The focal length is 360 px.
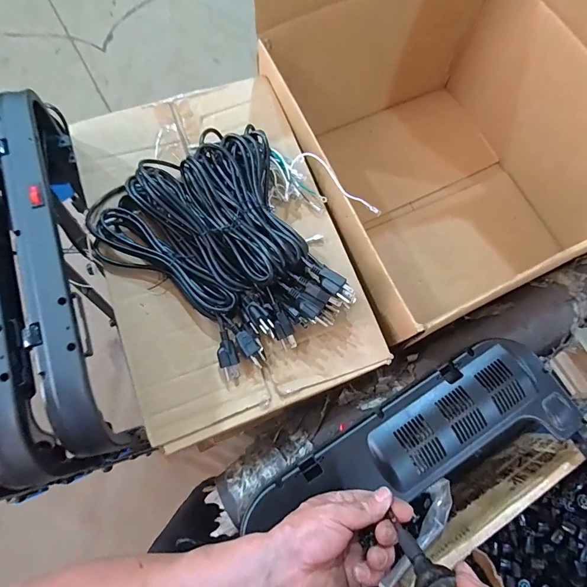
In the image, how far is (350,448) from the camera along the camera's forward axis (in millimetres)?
478

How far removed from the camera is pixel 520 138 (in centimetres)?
79.8

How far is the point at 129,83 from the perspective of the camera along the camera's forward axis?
1.687 m

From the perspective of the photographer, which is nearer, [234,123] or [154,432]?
[154,432]

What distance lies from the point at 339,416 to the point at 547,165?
700 millimetres

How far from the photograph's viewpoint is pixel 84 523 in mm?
1288

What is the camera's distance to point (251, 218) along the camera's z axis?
20.08 inches

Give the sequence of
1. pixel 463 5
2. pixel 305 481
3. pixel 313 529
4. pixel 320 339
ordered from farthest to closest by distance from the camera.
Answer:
pixel 463 5 → pixel 320 339 → pixel 305 481 → pixel 313 529

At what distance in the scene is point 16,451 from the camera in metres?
0.363

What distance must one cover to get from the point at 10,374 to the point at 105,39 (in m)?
2.028

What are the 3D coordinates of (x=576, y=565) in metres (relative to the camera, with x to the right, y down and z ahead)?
(0.471, 0.453, 0.606)

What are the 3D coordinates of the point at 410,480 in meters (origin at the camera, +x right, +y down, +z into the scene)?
(0.154, 0.244, 0.475)

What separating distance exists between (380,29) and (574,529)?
99.5 centimetres

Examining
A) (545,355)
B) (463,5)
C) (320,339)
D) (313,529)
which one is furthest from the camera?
(463,5)

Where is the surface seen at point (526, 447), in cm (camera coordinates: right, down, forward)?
(41.0, 27.1, 64.1)

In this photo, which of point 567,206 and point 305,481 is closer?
point 305,481

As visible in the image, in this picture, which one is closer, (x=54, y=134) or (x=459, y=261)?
(x=54, y=134)

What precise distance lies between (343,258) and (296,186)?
0.132m

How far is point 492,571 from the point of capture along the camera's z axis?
576 mm

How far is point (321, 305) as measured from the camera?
48.3 cm

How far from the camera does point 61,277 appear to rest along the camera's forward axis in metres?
0.383

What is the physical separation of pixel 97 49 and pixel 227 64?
617mm

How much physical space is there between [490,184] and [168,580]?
96.5 centimetres
